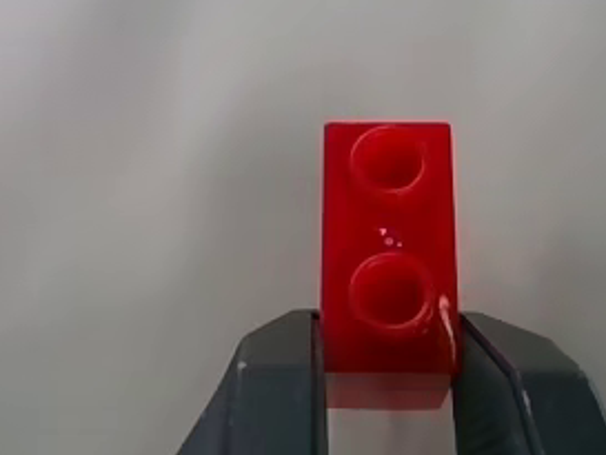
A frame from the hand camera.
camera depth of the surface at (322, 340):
0.092 m.
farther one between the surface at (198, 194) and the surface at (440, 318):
The surface at (198, 194).
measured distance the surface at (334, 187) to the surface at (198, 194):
0.039 m.
